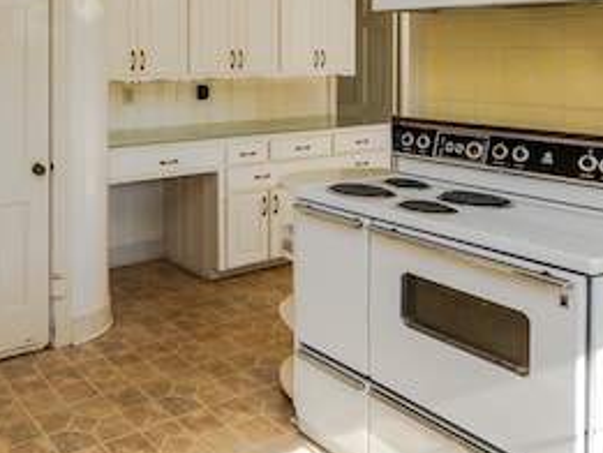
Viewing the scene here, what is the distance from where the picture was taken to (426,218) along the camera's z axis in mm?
2185

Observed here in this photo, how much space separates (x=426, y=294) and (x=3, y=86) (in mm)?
1986

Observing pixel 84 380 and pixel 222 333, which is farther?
pixel 222 333

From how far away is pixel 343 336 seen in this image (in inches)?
98.5

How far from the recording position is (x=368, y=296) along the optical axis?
2.39 meters

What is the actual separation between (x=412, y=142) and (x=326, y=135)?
2.06 metres

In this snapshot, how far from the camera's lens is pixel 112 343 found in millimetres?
3468

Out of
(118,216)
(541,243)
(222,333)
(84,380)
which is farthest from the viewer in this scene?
(118,216)

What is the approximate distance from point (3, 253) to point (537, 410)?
2.24m

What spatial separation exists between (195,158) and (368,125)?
5.03ft

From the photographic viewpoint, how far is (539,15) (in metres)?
2.57

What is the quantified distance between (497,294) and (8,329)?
2195mm

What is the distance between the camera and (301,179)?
2.92 meters

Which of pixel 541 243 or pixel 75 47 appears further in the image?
pixel 75 47

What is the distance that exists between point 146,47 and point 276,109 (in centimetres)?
145

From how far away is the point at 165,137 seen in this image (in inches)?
171

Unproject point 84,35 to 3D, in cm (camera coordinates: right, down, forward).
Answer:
(-103, -90, 316)

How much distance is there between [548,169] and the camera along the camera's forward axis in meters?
2.48

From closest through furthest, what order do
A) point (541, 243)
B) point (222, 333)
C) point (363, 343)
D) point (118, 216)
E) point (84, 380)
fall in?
point (541, 243)
point (363, 343)
point (84, 380)
point (222, 333)
point (118, 216)

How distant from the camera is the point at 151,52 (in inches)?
163

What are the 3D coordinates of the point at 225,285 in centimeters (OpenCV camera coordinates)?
(-49, 35, 446)

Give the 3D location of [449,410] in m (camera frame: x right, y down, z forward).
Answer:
(0.39, 0.51, 2.22)

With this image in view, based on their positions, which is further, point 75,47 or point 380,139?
point 380,139
